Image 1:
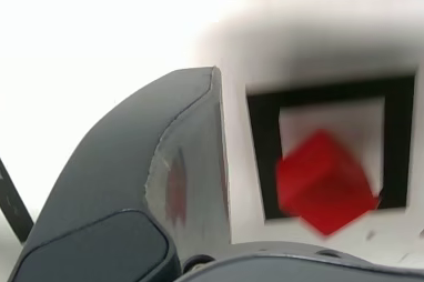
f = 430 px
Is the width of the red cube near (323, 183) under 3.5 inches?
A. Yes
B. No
A
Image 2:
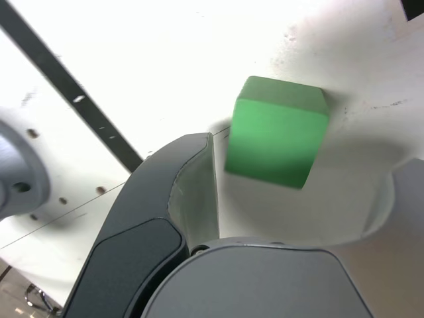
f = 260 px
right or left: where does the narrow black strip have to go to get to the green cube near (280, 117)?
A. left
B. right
B
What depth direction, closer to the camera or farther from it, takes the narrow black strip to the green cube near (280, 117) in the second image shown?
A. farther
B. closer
B
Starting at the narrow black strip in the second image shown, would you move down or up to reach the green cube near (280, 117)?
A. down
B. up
A
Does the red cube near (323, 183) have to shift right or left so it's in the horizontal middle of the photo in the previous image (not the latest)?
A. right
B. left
B
